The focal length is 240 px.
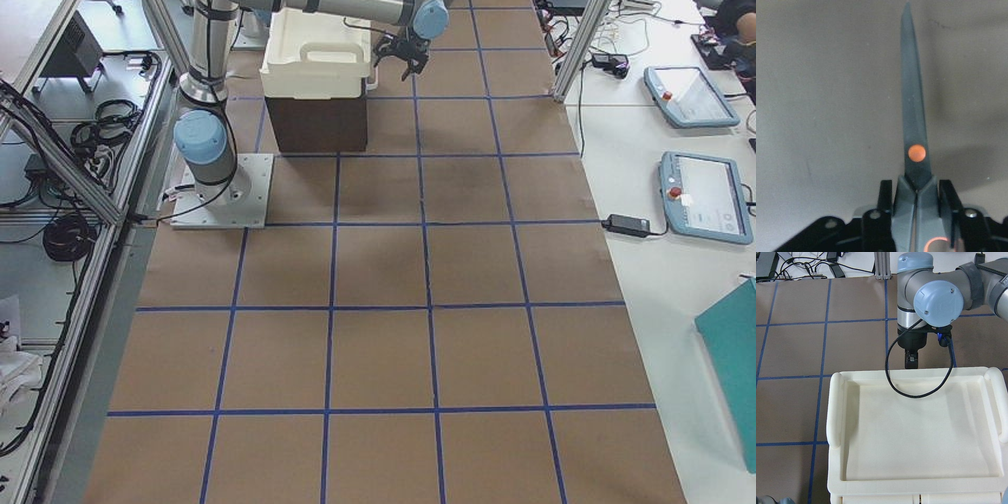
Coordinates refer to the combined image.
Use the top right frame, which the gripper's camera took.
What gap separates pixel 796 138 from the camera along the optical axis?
0.167 meters

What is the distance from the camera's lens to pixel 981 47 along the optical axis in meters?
0.143

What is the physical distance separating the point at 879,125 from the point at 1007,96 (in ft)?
0.274

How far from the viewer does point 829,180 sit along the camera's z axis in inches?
6.77

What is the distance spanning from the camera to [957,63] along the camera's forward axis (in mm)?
147

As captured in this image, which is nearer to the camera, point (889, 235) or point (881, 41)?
point (889, 235)

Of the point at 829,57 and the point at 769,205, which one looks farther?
the point at 769,205

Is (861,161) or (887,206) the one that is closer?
(887,206)

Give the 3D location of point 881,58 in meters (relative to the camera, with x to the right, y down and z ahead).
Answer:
(0.000, -0.042, 0.150)

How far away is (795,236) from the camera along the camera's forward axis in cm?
10.2

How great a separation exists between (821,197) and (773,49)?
0.104 m

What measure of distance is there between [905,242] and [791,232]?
0.304 ft

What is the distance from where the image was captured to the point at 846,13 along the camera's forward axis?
146 millimetres

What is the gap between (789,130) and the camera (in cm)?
16.6

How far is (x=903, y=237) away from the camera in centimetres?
13.9

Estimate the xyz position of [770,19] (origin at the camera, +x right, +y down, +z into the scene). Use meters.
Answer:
(-0.067, -0.065, 0.151)

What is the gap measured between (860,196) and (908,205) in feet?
0.149
